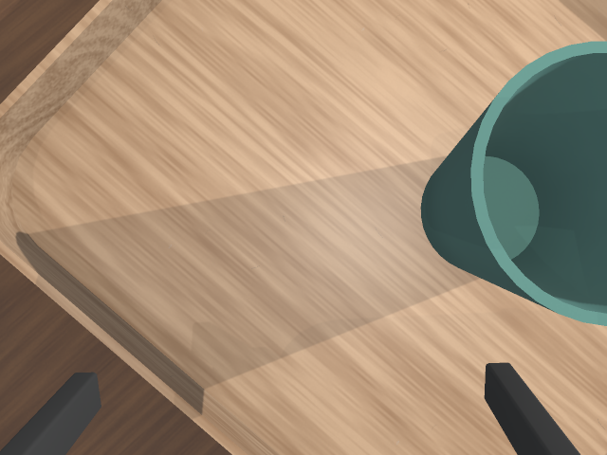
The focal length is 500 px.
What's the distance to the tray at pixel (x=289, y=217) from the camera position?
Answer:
Around 0.196 m.
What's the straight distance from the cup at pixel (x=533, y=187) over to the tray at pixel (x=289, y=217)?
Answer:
Around 0.097 m, point to point.
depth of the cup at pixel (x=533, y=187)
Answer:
The depth is 0.198 m.
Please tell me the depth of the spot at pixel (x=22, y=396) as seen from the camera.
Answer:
Approximately 0.190 m.
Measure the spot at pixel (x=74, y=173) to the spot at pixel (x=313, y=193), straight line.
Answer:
They're about 0.092 m apart.
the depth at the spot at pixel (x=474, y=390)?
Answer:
Roughly 0.196 m.
